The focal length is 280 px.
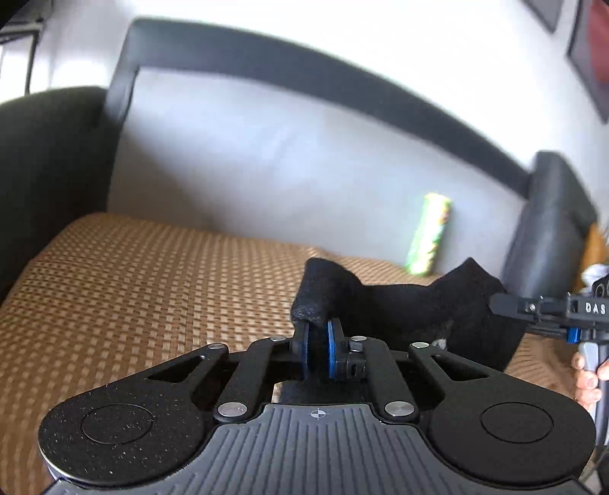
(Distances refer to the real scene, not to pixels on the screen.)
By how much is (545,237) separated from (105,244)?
1.11 m

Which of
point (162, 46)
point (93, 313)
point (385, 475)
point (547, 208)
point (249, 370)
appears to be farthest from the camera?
point (547, 208)

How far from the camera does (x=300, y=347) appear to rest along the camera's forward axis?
0.10 m

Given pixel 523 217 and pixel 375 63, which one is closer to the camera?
pixel 375 63

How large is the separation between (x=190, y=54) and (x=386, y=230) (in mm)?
600

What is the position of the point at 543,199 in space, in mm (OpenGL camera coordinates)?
(735, 180, -658)

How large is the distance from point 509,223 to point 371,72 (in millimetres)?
653

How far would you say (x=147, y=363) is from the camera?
254 millimetres

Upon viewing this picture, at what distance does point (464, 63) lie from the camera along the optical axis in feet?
1.74

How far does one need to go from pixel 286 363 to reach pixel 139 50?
0.63m

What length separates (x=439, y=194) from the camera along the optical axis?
2.205 feet

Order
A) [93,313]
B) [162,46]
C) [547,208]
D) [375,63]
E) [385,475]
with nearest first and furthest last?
[385,475] → [93,313] → [162,46] → [375,63] → [547,208]

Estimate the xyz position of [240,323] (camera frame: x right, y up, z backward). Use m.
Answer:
(-0.097, -0.089, -0.363)

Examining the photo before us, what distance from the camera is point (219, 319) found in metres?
0.36

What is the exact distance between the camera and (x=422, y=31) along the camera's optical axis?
1.570ft

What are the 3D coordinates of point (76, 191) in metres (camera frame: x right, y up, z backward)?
(-0.453, 0.124, -0.384)

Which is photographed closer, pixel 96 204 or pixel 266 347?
pixel 266 347

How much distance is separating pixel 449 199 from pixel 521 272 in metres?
0.36

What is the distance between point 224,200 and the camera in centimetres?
55.2

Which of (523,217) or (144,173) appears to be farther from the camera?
(523,217)

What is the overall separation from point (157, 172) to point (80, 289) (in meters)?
0.29

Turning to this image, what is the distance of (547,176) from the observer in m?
0.64

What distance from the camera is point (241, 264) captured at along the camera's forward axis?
0.48m
